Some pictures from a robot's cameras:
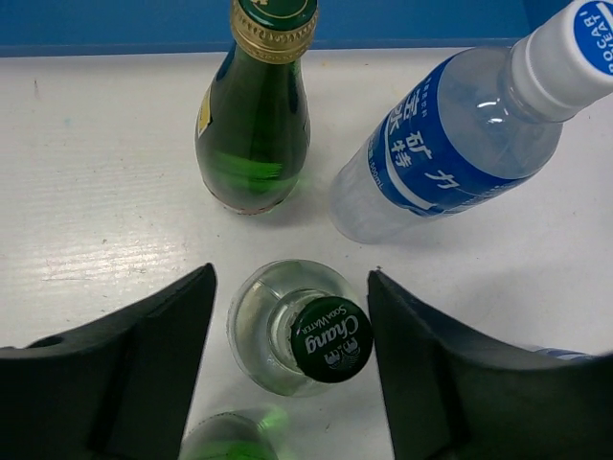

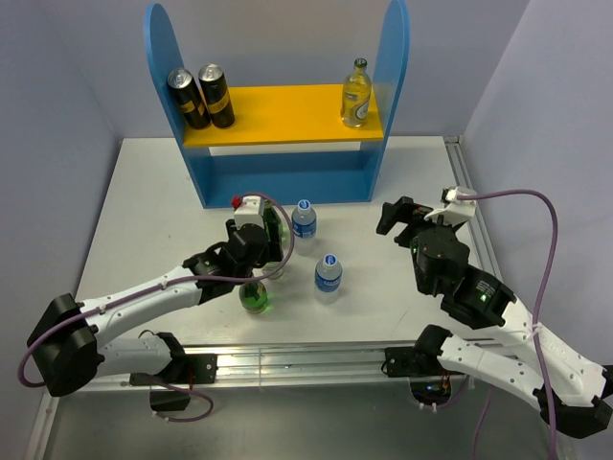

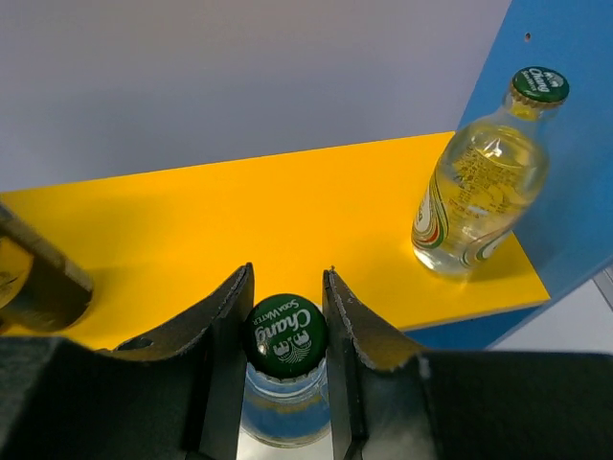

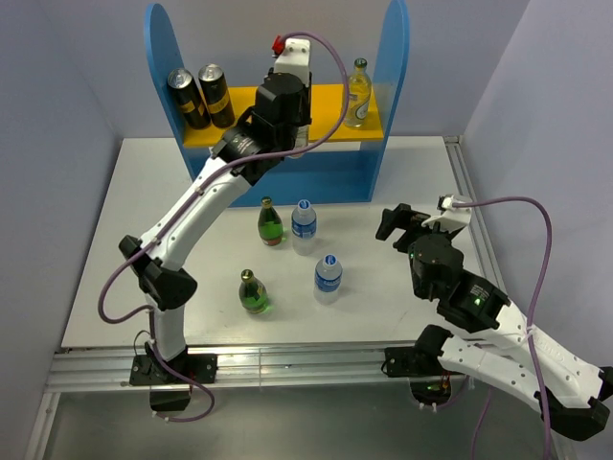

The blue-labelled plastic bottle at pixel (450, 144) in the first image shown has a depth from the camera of 14.6 centimetres.
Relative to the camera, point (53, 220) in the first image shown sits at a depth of 25.7 centimetres.
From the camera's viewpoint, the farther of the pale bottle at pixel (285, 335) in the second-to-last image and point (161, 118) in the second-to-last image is point (161, 118) in the second-to-last image.
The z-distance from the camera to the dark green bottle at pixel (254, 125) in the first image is 16.4 centimetres.
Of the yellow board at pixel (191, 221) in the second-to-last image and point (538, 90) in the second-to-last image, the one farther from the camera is the yellow board at pixel (191, 221) in the second-to-last image.
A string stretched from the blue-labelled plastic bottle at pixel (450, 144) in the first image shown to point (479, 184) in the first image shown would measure 2.2 centimetres.
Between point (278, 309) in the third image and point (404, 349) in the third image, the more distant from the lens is point (278, 309) in the third image.
